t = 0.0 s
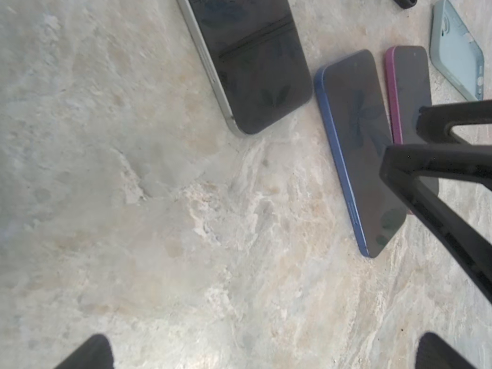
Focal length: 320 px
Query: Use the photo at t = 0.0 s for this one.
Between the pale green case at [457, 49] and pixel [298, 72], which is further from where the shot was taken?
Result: pale green case at [457, 49]
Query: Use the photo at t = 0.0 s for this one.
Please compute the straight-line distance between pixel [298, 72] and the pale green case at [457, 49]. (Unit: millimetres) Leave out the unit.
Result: 286
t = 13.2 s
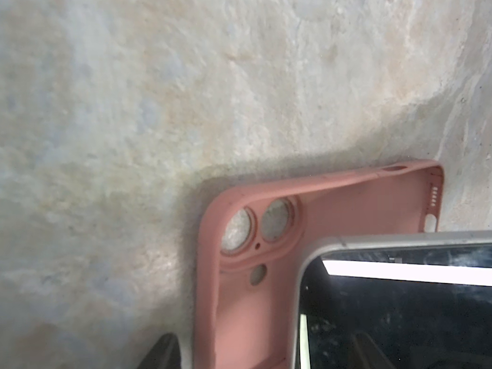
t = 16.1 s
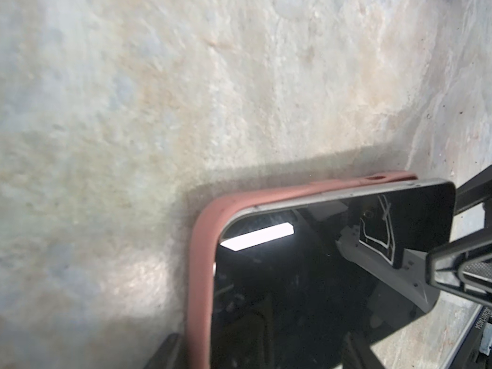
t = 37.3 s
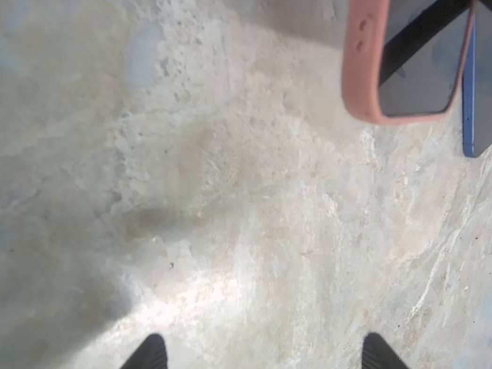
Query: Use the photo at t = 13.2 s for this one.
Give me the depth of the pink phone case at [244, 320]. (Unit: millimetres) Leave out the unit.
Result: 115
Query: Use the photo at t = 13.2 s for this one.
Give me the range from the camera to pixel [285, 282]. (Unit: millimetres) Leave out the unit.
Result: 122
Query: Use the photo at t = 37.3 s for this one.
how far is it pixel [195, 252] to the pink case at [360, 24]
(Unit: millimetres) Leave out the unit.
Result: 90
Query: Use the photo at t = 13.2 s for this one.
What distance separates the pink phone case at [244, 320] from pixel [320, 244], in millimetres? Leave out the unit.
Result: 37
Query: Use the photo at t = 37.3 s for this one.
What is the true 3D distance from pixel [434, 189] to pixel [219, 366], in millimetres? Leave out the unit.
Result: 190
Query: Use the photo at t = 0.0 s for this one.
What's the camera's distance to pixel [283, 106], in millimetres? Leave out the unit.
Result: 193
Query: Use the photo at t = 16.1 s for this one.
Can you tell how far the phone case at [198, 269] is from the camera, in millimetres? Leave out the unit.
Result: 93
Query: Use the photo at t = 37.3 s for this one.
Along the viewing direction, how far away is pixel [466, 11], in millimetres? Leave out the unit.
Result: 114
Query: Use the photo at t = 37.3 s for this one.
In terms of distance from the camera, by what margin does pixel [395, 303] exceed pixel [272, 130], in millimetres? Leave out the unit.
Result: 87
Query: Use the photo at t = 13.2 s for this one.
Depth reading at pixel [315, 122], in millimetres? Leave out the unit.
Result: 119
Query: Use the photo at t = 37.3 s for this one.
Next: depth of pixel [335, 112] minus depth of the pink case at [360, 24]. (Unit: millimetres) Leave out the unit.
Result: 74
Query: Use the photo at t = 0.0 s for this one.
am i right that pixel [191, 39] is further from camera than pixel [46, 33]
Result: yep
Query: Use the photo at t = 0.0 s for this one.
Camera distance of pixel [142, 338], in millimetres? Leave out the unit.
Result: 150
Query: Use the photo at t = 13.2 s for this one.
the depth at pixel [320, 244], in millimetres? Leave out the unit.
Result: 106
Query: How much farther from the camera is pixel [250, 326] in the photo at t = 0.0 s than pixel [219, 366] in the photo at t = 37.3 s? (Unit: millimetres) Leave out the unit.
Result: 48
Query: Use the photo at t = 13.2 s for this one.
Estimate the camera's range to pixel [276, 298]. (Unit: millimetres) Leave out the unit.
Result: 121
